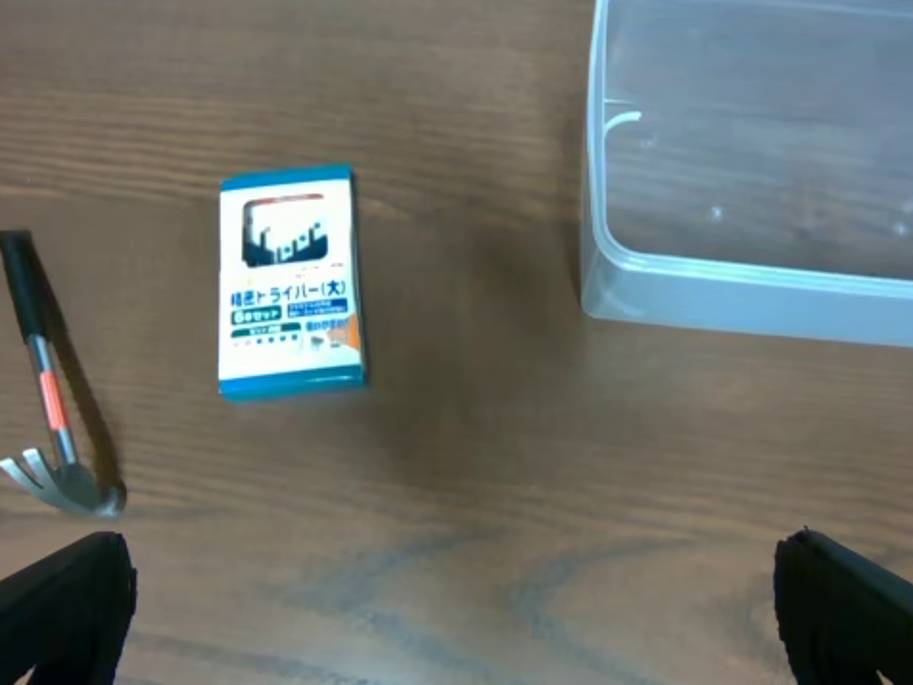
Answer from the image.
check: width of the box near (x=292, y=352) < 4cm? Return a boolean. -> False
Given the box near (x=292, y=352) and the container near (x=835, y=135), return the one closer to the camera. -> The box
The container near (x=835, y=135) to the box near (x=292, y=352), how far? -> 38.2cm
